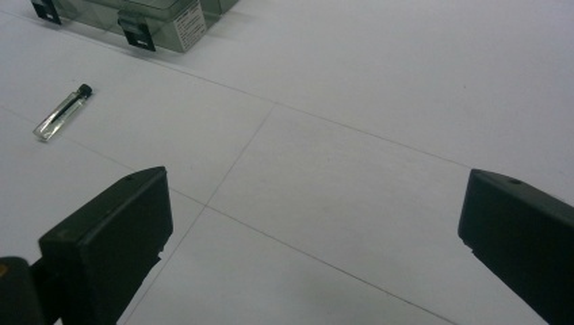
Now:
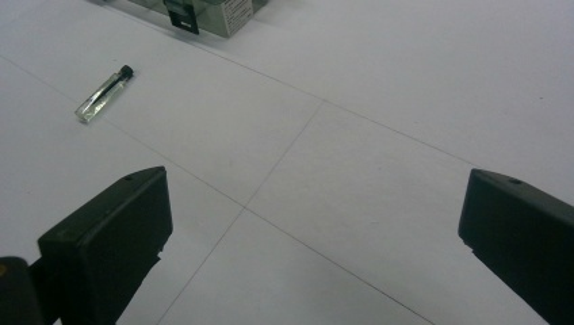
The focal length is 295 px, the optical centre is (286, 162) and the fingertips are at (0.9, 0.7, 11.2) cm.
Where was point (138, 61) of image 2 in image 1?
[96, 80]
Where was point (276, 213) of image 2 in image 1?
[237, 208]
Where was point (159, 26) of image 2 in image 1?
[116, 46]
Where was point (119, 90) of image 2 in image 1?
[78, 108]
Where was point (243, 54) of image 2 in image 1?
[198, 67]
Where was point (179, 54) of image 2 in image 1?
[137, 71]
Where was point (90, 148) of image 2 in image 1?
[50, 165]
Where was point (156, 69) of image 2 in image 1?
[114, 86]
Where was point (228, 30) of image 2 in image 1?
[183, 45]
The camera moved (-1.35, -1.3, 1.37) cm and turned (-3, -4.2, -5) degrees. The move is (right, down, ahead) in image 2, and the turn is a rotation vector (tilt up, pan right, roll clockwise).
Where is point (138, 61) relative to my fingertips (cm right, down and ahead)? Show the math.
Match in image 1: (96, 80)
Lens distortion: small
With the camera's turn undone = (96, 80) rotated by (3, 4.2, 5) degrees = (131, 52)
Shift in y = 52 - 61 = -9 px, too small to triangulate
Depth by eye ~ 24.0 cm
Right of the camera = (x - centre x) * depth / focal length = (138 - 286) * 24.0 / 295 = -12.0 cm
Down from the camera = (y - centre y) * depth / focal length = (61 - 162) * 24.0 / 295 = -8.2 cm
Offset = (right, down, depth) - fingertips = (-12.0, -8.2, 24.0) - (0.9, 0.7, 11.2) = (-12.9, -8.9, 12.8) cm
Between the fingers? no
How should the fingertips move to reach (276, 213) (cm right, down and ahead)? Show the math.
Match in image 1: (237, 208)
Lens distortion: small
With the camera's turn undone = (237, 208) rotated by (3, 4.2, 5) degrees = (256, 189)
Shift in y = 189 - 213 = -24 px
Pixels from centre = 189 - 162 = 27 px
Depth = (focal length * move down - pixels from centre * move ahead) / shift = (295 * (-1.3) - 27 * 1.37) / (-24) = (-383.5 - 36.99) / (-24) = -420.49 / (-24) = 17.5 cm
Right of the camera = (x - centre x) * depth / focal length = (276 - 286) * 17.5 / 295 = -0.6 cm
Down from the camera = (y - centre y) * depth / focal length = (213 - 162) * 17.5 / 295 = 3.0 cm
Offset = (right, down, depth) - fingertips = (-0.6, 3.0, 17.5) - (0.9, 0.7, 11.2) = (-1.5, 2.3, 6.3) cm
Between the fingers? no
